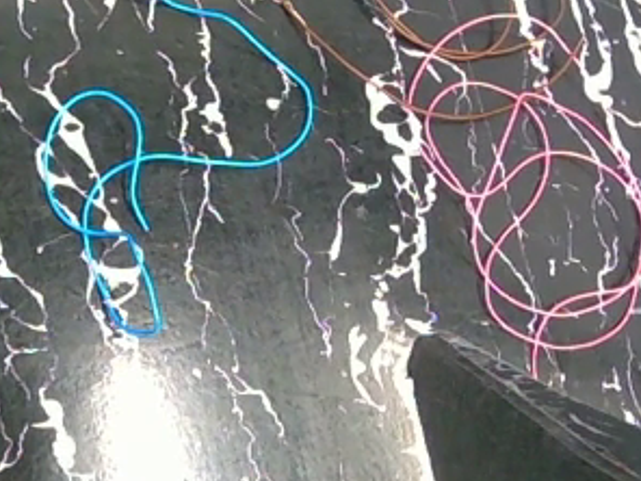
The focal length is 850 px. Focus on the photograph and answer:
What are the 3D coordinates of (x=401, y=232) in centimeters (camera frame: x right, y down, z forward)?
(3.7, -0.4, 41.7)

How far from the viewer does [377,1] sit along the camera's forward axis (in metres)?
0.435

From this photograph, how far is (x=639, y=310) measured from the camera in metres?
0.462

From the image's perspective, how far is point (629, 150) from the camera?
0.482 m

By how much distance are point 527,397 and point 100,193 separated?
27.9 cm

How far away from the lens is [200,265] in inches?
14.67

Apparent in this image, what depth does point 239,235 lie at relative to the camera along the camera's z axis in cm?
38.3

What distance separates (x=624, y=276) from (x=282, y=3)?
0.224 meters

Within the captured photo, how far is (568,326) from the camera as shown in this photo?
17.43 inches

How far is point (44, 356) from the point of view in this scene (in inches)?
13.28

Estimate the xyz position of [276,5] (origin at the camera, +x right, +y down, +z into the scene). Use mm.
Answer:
(-22, -115, 417)

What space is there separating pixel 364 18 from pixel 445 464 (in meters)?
0.330

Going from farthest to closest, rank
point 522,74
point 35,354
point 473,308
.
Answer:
point 522,74
point 473,308
point 35,354

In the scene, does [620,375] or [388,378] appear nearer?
[388,378]

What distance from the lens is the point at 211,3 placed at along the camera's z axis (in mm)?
403

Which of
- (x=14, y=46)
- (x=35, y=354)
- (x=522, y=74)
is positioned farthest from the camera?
(x=522, y=74)

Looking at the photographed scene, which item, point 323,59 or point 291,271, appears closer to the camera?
point 291,271

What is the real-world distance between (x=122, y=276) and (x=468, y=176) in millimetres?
184

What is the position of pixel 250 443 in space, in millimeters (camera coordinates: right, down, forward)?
(-31, 88, 365)

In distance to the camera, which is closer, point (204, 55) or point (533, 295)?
point (204, 55)

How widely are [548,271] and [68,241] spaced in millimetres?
240

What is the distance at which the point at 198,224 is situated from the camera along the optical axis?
1.236 ft
